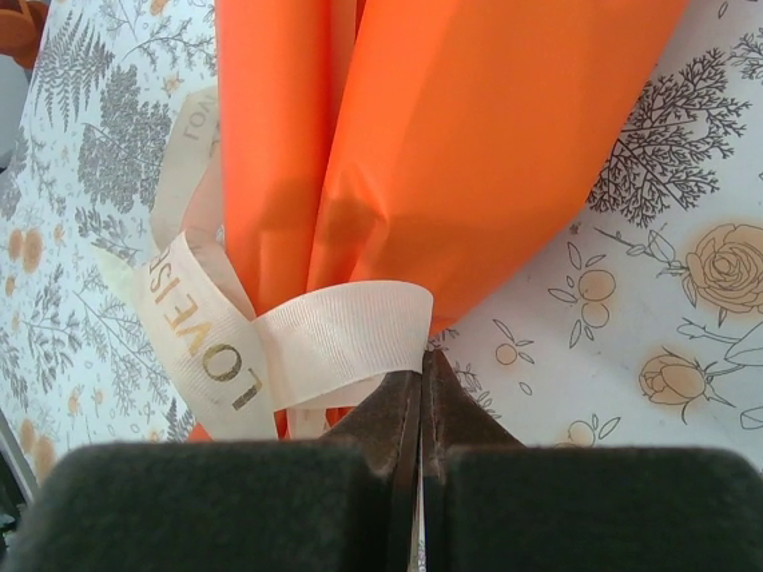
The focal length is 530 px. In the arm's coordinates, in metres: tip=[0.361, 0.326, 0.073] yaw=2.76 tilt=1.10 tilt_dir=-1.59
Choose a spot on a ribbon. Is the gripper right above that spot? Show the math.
Ribbon: at (341, 341)
Where the gripper would land: (424, 359)
Gap right in the image ≈ -0.004 m
Gap up in the image ≈ 0.005 m
Image right, in the arm's axes = (cos(yaw), sin(yaw)) = (cos(2.76), sin(2.76)) = (-0.928, 0.372)
Image up, in the arm's axes = (-sin(yaw), cos(yaw)) = (-0.372, -0.928)
Move = gap right · image right + gap up · image up = -0.004 · (-0.928, 0.372) + 0.005 · (-0.372, -0.928) = (0.002, -0.006) m
Target = tip + move = (0.361, 0.326) + (0.002, -0.006) = (0.363, 0.320) m
Length of the move = √(0.002² + (-0.006)²) = 0.006 m
Lined up (within 0.02 m)? 0.006 < 0.02, so yes
